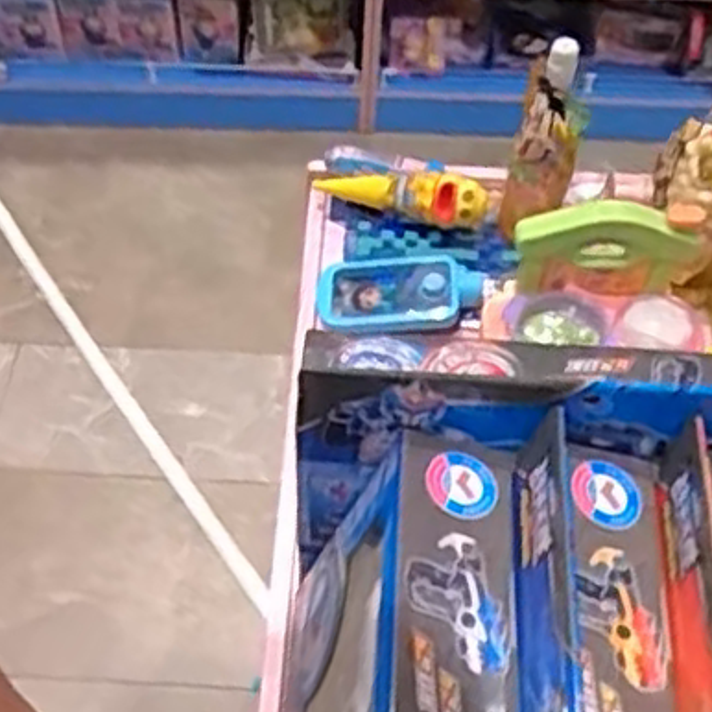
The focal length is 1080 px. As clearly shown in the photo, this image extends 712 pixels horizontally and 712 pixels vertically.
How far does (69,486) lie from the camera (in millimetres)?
1805

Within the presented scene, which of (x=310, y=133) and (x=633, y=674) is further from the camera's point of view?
(x=310, y=133)

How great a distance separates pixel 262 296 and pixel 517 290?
1.305 meters

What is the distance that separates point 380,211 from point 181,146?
5.033 ft

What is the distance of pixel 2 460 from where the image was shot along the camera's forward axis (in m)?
1.833

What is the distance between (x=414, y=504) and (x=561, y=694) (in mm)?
112

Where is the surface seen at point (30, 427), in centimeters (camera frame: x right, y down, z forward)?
(-56.9, 12.4, 186.9)

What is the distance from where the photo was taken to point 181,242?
2.134 m

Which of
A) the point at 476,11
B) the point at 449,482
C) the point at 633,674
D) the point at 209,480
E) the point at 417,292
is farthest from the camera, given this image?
the point at 476,11

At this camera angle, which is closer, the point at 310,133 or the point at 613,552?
the point at 613,552

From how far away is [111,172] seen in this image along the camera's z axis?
88.87 inches

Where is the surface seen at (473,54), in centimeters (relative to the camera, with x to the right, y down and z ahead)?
(24.7, -63.8, 230.2)

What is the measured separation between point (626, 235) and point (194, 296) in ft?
4.727

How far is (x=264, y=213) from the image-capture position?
2.116 metres

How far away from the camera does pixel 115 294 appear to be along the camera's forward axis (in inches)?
79.64

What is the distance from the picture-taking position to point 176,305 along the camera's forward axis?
6.664 ft

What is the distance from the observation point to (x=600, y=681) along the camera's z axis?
1.486 feet

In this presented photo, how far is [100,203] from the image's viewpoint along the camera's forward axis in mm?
2194

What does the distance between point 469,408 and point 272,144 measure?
1.835 m

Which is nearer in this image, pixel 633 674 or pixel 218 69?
pixel 633 674

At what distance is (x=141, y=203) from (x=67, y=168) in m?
0.201

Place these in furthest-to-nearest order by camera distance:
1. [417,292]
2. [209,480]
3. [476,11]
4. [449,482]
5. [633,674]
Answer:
[476,11], [209,480], [417,292], [449,482], [633,674]

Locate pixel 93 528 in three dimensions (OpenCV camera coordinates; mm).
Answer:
(-429, 281, 1750)
